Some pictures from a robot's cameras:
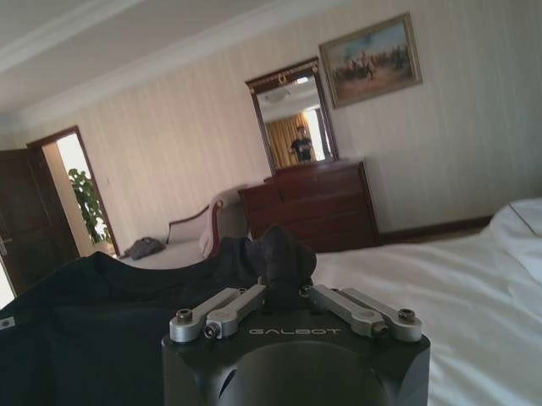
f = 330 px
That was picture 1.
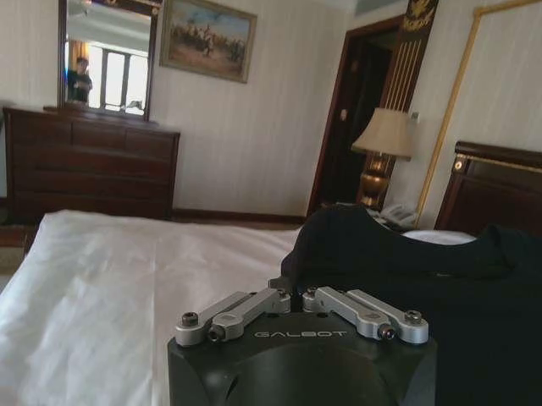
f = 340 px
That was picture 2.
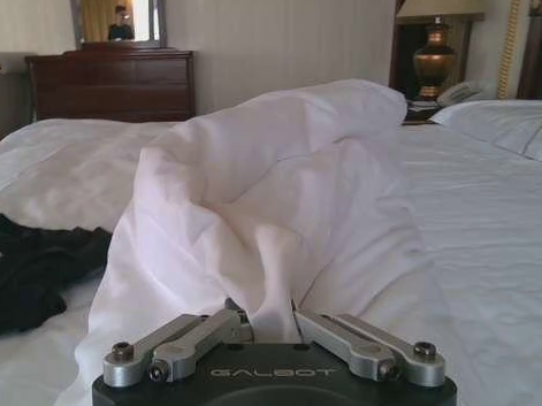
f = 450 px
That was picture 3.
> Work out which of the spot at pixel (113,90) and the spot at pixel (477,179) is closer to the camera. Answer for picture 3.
the spot at pixel (477,179)
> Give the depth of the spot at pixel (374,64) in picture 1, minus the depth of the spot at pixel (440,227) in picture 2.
2.8 feet
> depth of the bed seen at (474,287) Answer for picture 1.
3.0 feet
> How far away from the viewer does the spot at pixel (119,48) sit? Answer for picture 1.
10.4 feet
